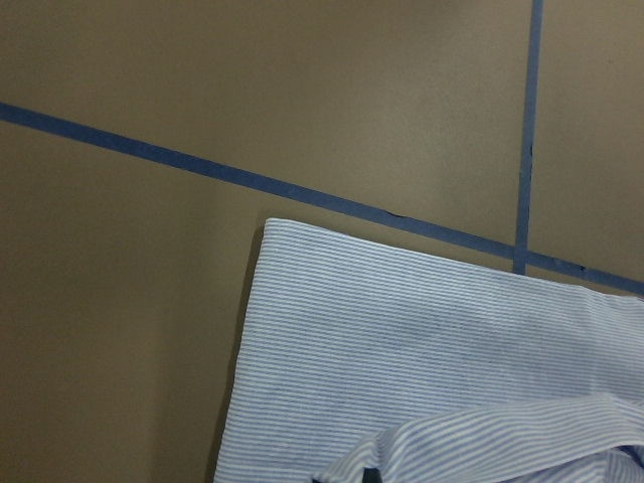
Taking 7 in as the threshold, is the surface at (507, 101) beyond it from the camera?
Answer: Yes.
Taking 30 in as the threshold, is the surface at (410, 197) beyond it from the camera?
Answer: No.
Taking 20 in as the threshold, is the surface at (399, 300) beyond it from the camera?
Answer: No.
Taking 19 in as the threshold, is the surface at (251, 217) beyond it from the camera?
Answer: No.
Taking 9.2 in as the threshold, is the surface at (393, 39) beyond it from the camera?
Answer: Yes.
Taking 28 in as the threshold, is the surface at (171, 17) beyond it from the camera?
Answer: No.
